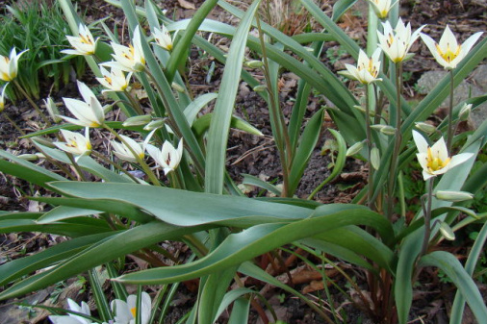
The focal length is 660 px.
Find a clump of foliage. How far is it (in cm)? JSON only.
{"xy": [20, 37], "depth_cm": 97.9}
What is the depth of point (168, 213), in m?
0.495
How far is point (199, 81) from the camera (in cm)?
101.1
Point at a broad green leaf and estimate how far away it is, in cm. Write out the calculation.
Position in the image: (250, 245)
Edge pixels: (119, 280), (381, 216)
Span in the image = √((381 − 119)² + (280 − 216)²) = 270 px
True span ≈ 19.2 cm
Distance = focal length × true span / span in the image = 660 × 19.2 / 270 = 46.9 cm
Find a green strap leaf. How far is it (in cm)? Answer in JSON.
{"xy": [226, 105], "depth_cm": 58.2}
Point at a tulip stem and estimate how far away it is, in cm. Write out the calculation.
Position in the image: (276, 114)
Edge pixels: (257, 12), (288, 195)
Span in the image = √((288 − 257)² + (195 − 12)²) = 186 px
True span ≈ 18.6 cm
Distance = focal length × true span / span in the image = 660 × 18.6 / 186 = 66.0 cm
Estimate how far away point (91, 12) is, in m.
1.192
